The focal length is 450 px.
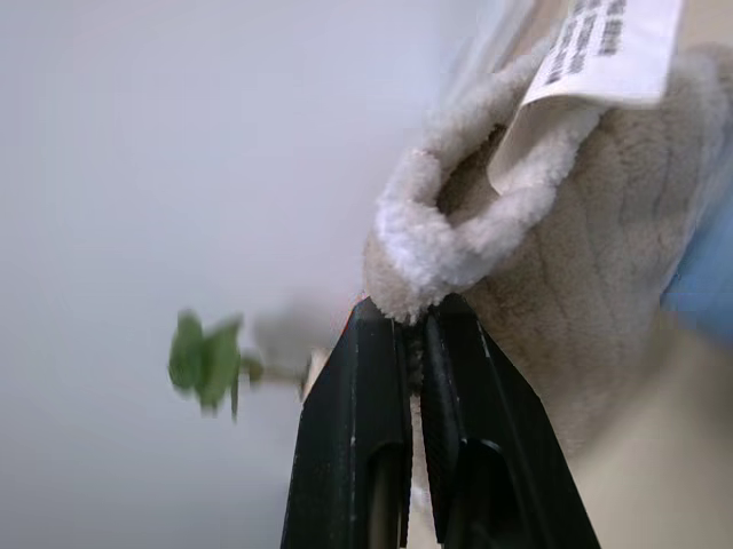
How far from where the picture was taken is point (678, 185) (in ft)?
0.31

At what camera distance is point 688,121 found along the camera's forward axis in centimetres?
8.9

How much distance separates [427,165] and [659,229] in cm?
6.2

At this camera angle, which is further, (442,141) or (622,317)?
(622,317)

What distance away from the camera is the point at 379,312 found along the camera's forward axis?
0.246 feet

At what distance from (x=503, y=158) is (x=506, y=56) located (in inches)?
17.53

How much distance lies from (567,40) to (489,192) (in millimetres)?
28

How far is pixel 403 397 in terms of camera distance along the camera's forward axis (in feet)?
0.21

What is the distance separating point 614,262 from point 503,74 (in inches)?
1.89

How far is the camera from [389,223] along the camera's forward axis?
0.07 metres

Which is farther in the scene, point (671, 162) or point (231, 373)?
point (231, 373)

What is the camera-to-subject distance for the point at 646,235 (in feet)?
0.33

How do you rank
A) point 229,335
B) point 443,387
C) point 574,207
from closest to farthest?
point 443,387 < point 574,207 < point 229,335

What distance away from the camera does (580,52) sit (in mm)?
73

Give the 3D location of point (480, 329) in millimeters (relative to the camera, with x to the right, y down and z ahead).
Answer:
(18, 8, 69)

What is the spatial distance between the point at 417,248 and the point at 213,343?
0.58 meters

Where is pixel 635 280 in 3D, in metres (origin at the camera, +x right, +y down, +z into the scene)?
(0.063, 0.001, 0.104)

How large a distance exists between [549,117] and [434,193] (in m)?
0.02

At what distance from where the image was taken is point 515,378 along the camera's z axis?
0.213 feet

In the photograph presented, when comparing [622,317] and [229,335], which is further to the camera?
[229,335]

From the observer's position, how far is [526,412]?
63 millimetres

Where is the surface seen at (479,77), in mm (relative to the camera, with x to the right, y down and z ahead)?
(126, -213, 484)

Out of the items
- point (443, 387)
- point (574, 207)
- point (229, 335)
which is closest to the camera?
point (443, 387)
